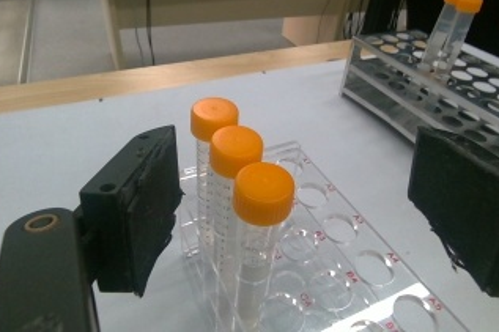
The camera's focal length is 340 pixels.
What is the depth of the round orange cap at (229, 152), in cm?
13.1
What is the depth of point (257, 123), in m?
0.355
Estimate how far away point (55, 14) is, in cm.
247.7
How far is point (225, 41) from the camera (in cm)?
226.2
